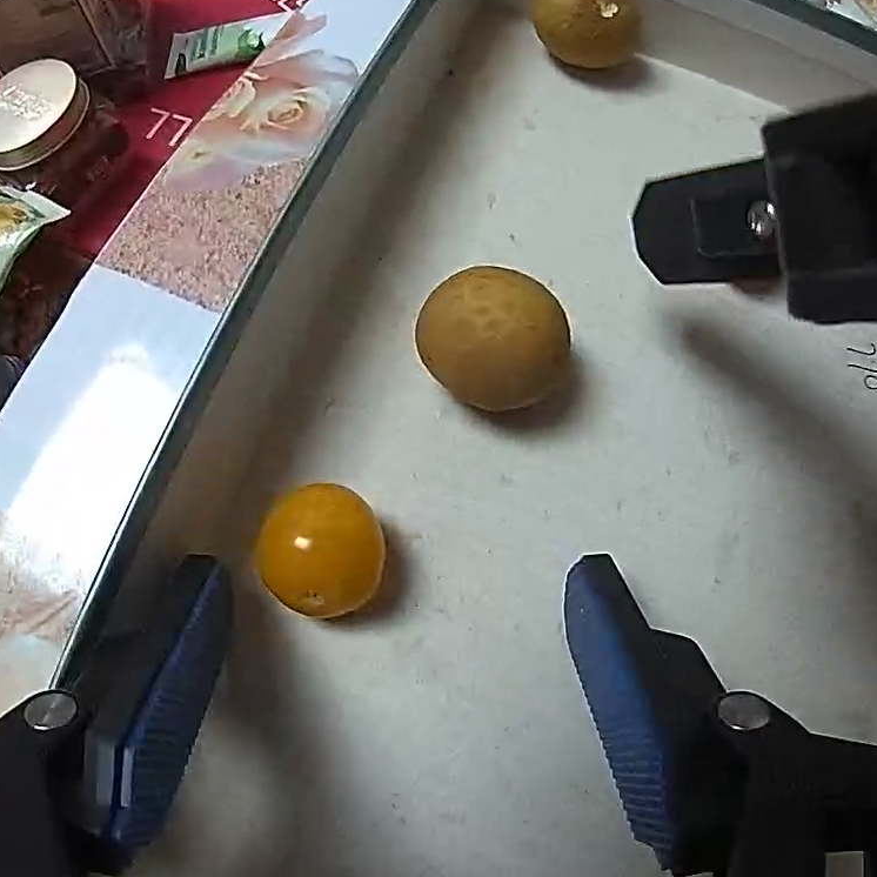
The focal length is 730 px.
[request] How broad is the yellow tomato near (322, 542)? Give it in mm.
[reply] Approximately 21 mm.
